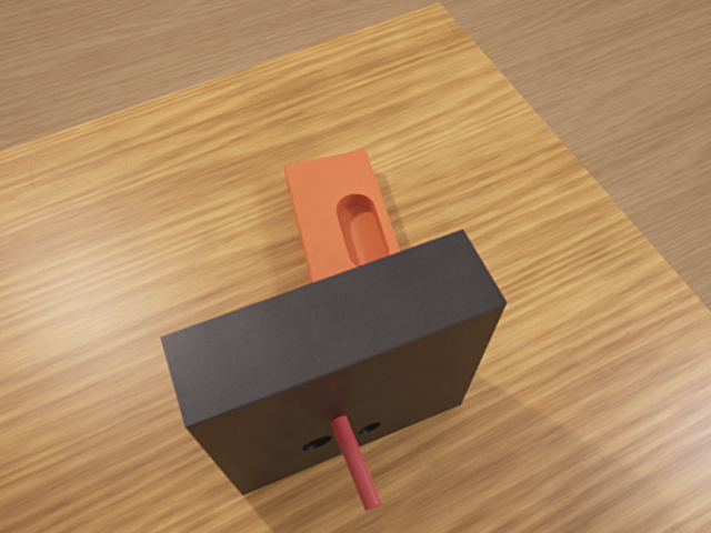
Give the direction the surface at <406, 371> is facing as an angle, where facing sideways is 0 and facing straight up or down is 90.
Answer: 0°
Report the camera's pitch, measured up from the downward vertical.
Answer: 30°
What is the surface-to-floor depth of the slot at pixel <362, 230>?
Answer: 12 millimetres
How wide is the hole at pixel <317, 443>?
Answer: 14 millimetres
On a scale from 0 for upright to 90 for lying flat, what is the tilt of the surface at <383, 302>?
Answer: 90°
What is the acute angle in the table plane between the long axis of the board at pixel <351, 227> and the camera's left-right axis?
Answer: 76°
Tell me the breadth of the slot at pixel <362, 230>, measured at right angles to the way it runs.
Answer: 22 millimetres
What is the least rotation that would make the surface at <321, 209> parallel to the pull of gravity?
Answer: 90°
